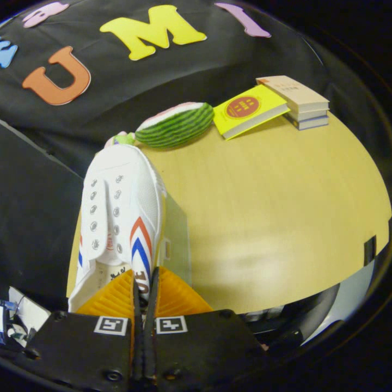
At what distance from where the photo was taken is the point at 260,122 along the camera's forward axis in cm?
51.0

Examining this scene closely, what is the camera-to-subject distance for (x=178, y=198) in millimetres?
506

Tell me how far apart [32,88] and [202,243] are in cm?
106.2

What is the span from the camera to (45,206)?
0.749 m

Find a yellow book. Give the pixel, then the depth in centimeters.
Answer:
(248, 112), 51.8 centimeters

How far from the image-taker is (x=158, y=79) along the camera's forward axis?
1.977 ft

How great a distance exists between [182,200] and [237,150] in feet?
0.836

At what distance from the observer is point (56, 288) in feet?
2.288

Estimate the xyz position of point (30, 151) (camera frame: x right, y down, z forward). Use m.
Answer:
(-0.897, -0.316, 0.649)

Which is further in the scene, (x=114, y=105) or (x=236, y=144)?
(x=114, y=105)

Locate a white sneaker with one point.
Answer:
[118, 217]

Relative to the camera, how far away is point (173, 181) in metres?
0.546

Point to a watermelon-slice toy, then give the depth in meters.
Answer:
[177, 125], 0.529 meters

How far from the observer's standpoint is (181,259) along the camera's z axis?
0.332 metres

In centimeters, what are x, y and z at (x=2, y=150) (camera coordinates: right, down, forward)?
(-97.0, -31.0, 48.0)

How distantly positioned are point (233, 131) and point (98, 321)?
60.5 centimetres

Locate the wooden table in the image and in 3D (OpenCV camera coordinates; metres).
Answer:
[280, 217], at (0.208, 0.055, 0.390)

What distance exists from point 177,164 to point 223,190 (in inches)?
7.77

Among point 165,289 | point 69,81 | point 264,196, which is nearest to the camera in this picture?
point 165,289

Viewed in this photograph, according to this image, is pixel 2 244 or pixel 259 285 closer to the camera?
pixel 259 285

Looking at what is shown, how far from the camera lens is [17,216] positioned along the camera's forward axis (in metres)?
0.573
